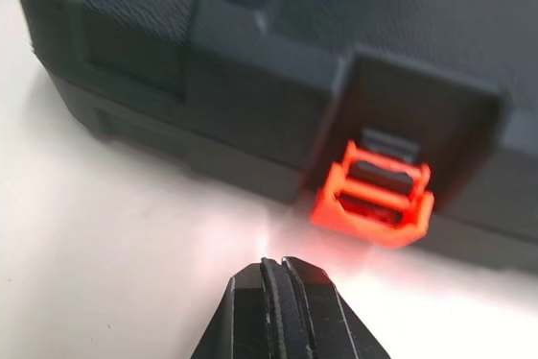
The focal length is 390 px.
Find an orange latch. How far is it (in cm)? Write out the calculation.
Location: (412, 206)
Edge pixels: (326, 180), (430, 213)
Size in pixels = sqrt((430 - 326)^2 + (213 - 180)^2) = 109 px
Real size ≈ 2.7 cm
Depth = focal length * real size / size in pixels = 390 * 2.7 / 109 = 9.7 cm
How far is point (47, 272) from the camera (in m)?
0.110
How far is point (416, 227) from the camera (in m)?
0.095
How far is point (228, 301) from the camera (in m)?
0.072
